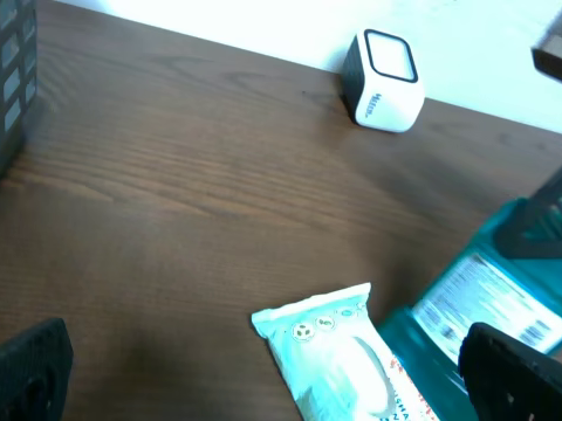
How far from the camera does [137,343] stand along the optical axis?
0.715 ft

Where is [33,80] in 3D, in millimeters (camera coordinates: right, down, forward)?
(-178, -94, 268)

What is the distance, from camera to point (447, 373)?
0.702 feet

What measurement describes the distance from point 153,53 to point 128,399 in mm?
402

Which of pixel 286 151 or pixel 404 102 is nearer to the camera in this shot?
pixel 286 151

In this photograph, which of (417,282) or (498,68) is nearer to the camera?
(417,282)

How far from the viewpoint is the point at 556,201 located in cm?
17.6

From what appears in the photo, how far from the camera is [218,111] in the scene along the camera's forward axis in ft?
1.360

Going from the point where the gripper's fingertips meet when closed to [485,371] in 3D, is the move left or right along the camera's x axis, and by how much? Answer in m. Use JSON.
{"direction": "right", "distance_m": 0.046}

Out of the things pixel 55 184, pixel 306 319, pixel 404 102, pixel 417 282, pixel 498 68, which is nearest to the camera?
pixel 306 319

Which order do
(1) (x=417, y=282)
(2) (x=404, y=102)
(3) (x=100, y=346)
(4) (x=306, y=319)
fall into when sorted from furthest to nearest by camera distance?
(2) (x=404, y=102) > (1) (x=417, y=282) > (4) (x=306, y=319) > (3) (x=100, y=346)

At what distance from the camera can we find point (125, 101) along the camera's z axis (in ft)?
1.235

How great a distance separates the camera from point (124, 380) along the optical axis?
0.663 ft

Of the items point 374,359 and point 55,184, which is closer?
point 374,359

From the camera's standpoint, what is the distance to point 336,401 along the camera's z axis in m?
0.202

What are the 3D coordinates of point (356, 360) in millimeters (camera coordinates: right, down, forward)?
(43, 85, 215)

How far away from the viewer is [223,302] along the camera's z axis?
25.4 centimetres

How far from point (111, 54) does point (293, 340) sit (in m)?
0.384

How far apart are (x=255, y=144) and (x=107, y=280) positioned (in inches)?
8.22

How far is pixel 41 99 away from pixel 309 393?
0.336 metres

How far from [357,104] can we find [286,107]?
89mm

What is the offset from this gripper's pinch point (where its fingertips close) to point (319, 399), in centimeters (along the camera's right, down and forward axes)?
(2.3, 7.0, 11.4)

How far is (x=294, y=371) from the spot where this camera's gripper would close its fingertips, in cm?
14.2

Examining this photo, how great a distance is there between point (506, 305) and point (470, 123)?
1.647 feet

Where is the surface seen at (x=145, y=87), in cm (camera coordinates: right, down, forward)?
(-14.6, -13.3, 40.6)

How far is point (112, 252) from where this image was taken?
0.255 metres

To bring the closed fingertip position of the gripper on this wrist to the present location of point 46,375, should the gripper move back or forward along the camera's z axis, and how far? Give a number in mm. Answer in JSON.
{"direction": "back", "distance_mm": 18}
